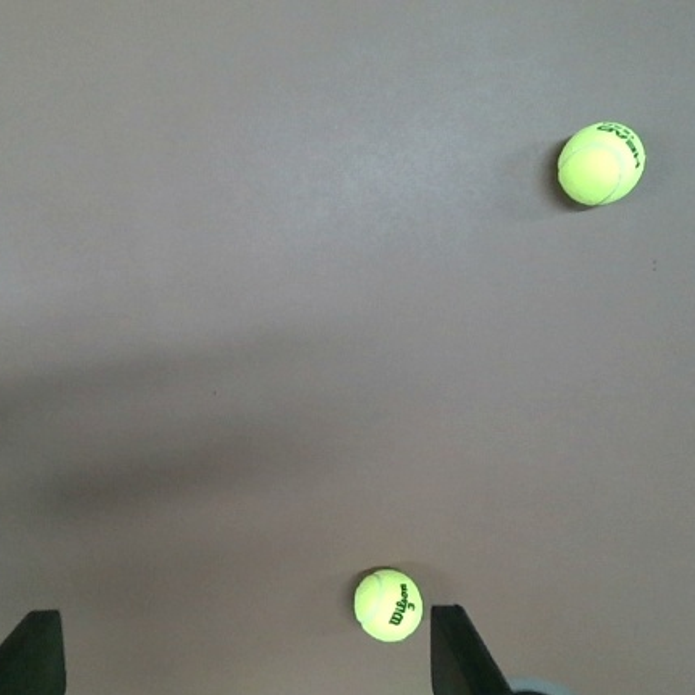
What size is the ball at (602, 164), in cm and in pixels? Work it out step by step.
Real size: about 6.6 cm
Edge pixels: (573, 135), (629, 191)
Size in the image = sqrt((629 - 573)^2 + (191 - 135)^2) = 79 px
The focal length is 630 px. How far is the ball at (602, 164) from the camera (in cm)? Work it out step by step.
Depth = focal length * real size / size in the image = 630 * 6.6 / 79 = 52.6 cm
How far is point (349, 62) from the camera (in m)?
0.549
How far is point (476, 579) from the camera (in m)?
0.655
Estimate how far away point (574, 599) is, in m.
0.657
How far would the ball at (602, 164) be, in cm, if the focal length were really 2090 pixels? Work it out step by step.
Depth = focal length * real size / size in the image = 2090 * 6.6 / 79 = 174.6 cm
